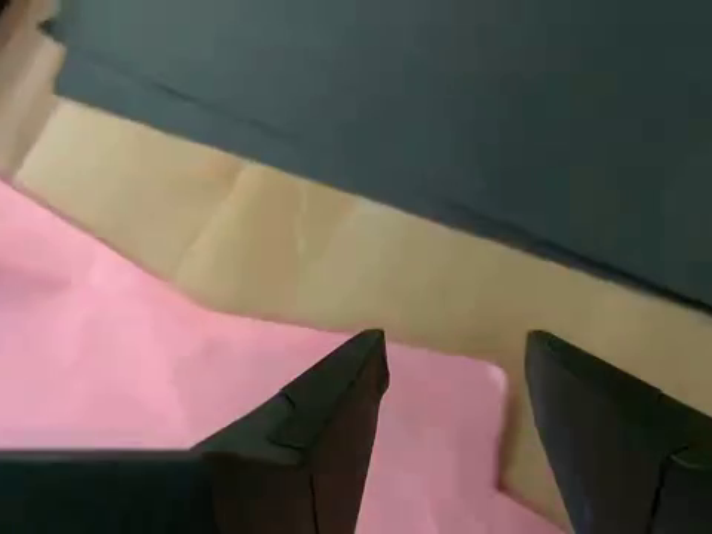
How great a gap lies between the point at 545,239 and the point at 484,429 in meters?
0.059

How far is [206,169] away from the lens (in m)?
0.179

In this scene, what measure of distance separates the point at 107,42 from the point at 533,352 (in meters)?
0.204

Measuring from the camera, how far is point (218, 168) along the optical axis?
7.00 inches

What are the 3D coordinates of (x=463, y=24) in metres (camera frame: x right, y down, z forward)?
(0.036, -0.082, 0.159)

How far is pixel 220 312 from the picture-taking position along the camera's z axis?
0.167 meters

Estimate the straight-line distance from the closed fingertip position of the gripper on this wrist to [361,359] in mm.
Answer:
29

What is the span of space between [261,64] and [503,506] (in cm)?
16.7

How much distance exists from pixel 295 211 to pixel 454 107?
6.3 centimetres

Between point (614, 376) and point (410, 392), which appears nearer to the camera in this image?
point (614, 376)

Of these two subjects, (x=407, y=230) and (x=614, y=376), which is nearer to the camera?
(x=614, y=376)

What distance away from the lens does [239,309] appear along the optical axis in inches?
6.51

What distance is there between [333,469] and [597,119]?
5.09 inches

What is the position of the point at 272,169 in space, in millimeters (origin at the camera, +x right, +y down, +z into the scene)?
(-29, -34, 171)

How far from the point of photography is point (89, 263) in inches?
7.32

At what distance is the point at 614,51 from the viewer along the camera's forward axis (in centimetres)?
14.2

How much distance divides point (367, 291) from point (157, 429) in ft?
0.275

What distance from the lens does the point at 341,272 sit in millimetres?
157

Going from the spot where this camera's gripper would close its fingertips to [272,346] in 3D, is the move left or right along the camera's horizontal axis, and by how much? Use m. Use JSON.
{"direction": "left", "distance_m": 0.049}

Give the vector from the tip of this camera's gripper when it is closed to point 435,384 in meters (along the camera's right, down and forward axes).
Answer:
(0.002, 0.015, 0.034)

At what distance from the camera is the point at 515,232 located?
0.142m

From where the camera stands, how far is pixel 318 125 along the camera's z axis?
0.553 feet

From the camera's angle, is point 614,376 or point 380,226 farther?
point 380,226

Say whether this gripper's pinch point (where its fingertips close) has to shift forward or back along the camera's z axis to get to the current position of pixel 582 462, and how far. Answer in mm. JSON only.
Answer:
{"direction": "back", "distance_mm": 33}

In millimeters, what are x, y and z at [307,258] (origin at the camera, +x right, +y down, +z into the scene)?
(-15, -3, 162)
